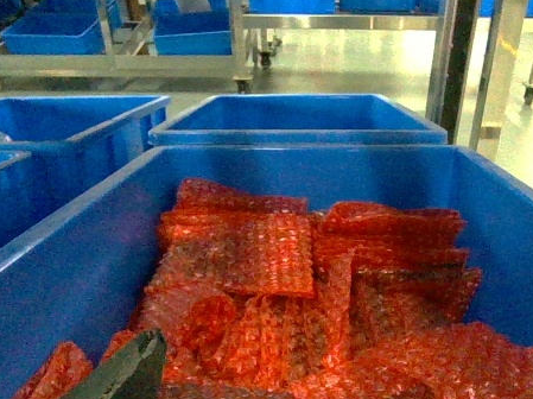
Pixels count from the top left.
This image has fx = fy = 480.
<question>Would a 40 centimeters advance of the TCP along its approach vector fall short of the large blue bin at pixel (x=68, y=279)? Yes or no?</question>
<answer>No.</answer>
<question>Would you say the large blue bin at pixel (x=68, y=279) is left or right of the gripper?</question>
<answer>Left.</answer>
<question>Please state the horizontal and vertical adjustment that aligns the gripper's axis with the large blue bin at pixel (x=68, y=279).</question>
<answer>16.7 centimeters to the left, 10.8 centimeters down.</answer>
